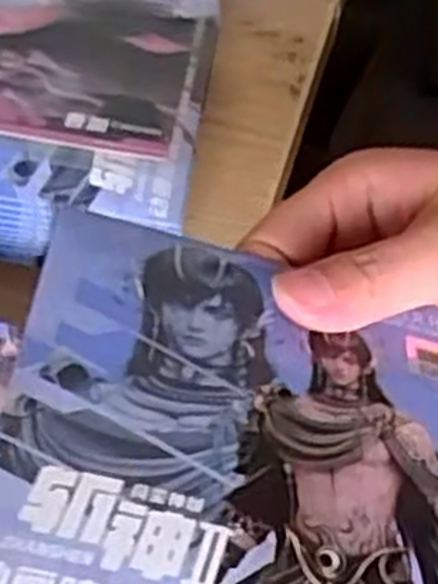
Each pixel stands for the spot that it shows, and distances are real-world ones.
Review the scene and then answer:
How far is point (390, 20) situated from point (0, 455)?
1.12 m

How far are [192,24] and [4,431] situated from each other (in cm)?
29.0

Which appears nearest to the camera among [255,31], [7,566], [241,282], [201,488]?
[7,566]

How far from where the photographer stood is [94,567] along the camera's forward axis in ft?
0.74

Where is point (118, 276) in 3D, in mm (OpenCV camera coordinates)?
(-28, -4, 288)

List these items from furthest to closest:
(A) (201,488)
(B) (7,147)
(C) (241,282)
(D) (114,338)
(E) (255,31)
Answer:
(E) (255,31) → (B) (7,147) → (C) (241,282) → (D) (114,338) → (A) (201,488)

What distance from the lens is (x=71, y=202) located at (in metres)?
0.43

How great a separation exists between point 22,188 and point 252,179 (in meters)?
0.12

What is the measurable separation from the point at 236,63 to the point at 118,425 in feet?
1.03

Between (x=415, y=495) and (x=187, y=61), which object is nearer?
(x=415, y=495)

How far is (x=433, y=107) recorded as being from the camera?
143.8cm

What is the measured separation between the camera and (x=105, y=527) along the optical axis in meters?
0.23

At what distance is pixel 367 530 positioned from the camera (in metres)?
0.25

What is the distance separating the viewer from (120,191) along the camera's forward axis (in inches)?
17.19

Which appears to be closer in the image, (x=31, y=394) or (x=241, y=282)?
(x=31, y=394)

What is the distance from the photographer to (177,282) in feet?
0.96

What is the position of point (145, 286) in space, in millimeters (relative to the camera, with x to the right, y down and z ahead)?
(-21, -1, 288)

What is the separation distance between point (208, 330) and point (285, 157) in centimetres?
23.8

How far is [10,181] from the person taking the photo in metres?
0.43

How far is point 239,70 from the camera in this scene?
52.7cm

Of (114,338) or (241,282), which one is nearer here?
(114,338)

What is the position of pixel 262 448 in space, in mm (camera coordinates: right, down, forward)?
(11, 40, 260)

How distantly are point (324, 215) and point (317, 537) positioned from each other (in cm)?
11.4
